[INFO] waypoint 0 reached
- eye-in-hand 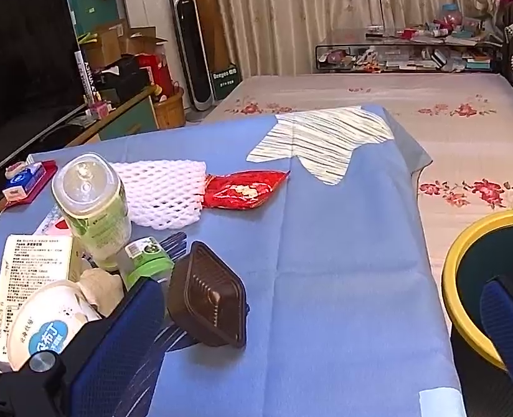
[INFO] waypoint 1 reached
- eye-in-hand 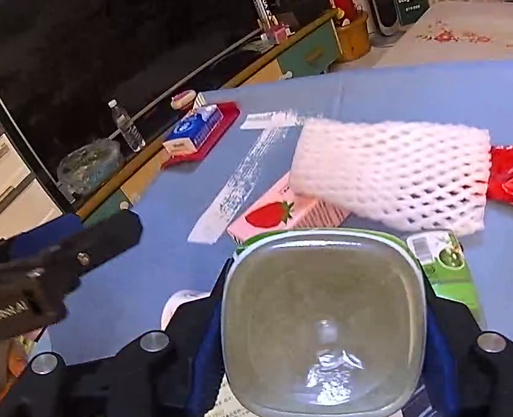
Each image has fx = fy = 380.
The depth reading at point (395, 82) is 38.9 cm.
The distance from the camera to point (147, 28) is 163.8 cm.
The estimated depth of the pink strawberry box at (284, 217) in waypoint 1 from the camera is 27.6 cm.
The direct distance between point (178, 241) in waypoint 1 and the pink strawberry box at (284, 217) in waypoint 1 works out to 14.1 cm.
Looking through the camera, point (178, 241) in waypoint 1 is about 37.5 cm away.
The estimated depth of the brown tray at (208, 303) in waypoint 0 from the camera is 27.1 cm.
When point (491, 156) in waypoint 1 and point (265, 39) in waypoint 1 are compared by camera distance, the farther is point (265, 39) in waypoint 1.
